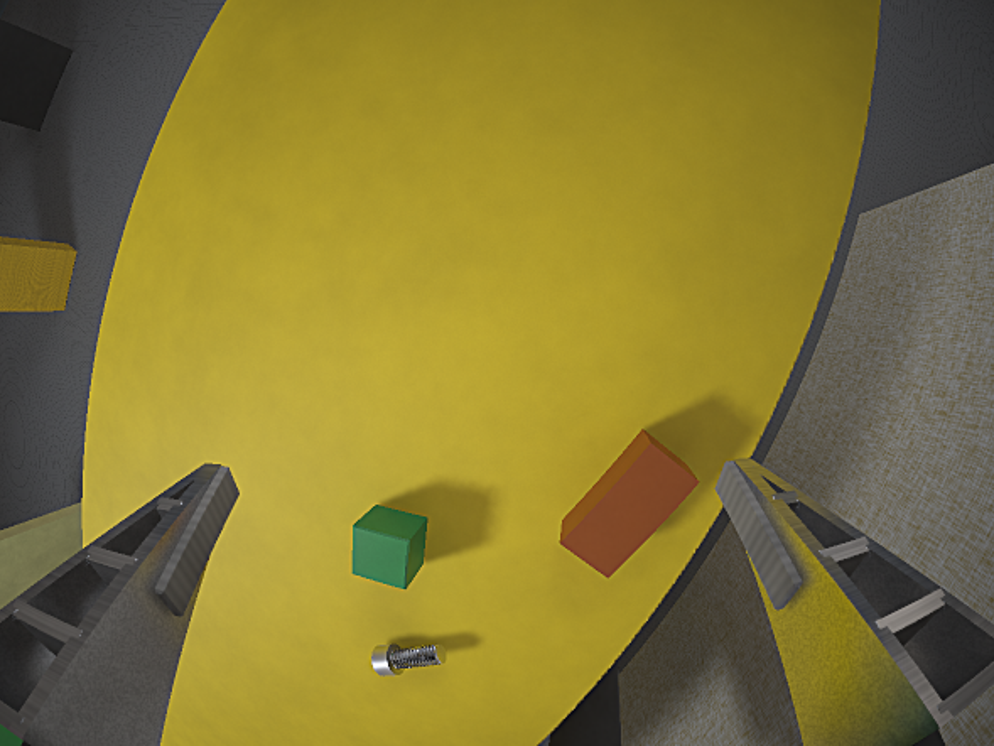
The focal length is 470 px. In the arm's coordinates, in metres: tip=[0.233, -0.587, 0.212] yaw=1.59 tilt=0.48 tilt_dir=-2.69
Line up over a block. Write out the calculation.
Block: pixel (626, 505)
Going straight down, the gripper lands at: (545, 374)
Error right in the picture ≈ 0.046 m
Error up in the picture ≈ -0.065 m
Picture right, in the arm's axes = (cos(yaw), sin(yaw)) = (cos(1.59), sin(1.59)) = (-0.019, 1.000)
Picture up, in the arm's axes = (-sin(yaw), cos(yaw)) = (-1.000, -0.019)
Move = error right × picture right + error up × picture up = 0.046 × (-0.019, 1.000) + (-0.065) × (-1.000, -0.019) = (0.064, 0.047) m
Target = tip + move = (0.233, -0.587) + (0.064, 0.047) = (0.297, -0.540) m
Distance to move = √(0.064² + 0.047²) = 0.079 m
Lined up to begin with (within 0.02 m)? 0.079 ≥ 0.02, so no
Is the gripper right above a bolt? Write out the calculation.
Bolt: pixel (405, 657)
Going straight down, the gripper lands at: (545, 374)
Error right in the picture ≈ -0.090 m
Error up in the picture ≈ -0.199 m
Picture right, in the arm's axes = (cos(yaw), sin(yaw)) = (cos(1.59), sin(1.59)) = (-0.019, 1.000)
Picture up, in the arm's axes = (-sin(yaw), cos(yaw)) = (-1.000, -0.019)
Move = error right × picture right + error up × picture up = -0.090 × (-0.019, 1.000) + (-0.199) × (-1.000, -0.019) = (0.201, -0.086) m
Target = tip + move = (0.233, -0.587) + (0.201, -0.086) = (0.434, -0.673) m
Distance to move = √(0.201² + (-0.086)²) = 0.219 m
Lined up (within 0.02 m)? 0.219 ≥ 0.02, so no
